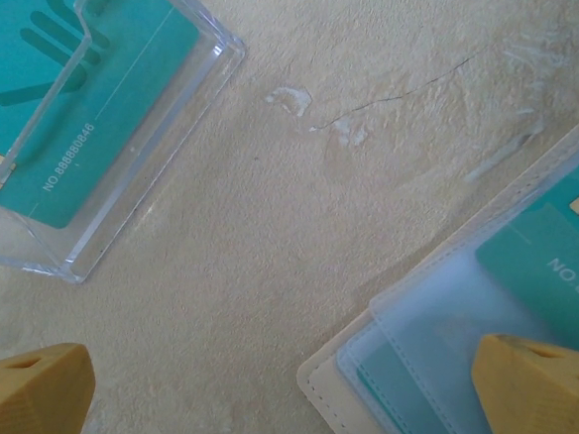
I'm checking: the card holder seen at (x=409, y=346) further than 70 mm from the camera? Answer yes or no.
=> Yes
What's the 3D distance the card holder seen at (x=409, y=346) to the surface at (x=328, y=136), in mm?
=> Around 65 mm
Need depth of the surface at (x=31, y=191) from the camera. Report lengths in mm.
=> Around 122 mm
